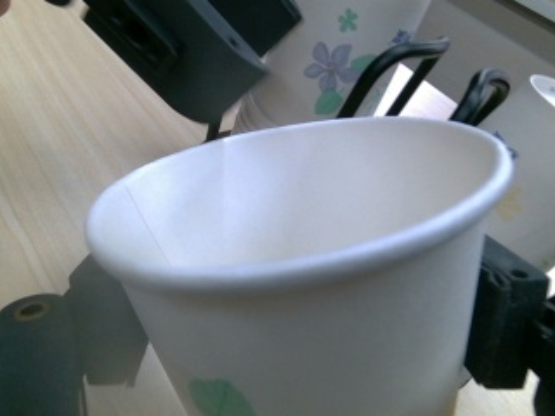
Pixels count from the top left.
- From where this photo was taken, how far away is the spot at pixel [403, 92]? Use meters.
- Approximately 0.208 meters
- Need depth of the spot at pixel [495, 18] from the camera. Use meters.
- Approximately 1.314 meters
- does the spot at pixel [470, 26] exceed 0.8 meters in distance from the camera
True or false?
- True
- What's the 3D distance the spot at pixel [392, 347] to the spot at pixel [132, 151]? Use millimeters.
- Approximately 223 millimeters
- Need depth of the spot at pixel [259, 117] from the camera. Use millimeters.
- Approximately 196 millimeters
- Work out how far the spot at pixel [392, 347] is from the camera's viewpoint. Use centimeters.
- Approximately 5.4 centimeters
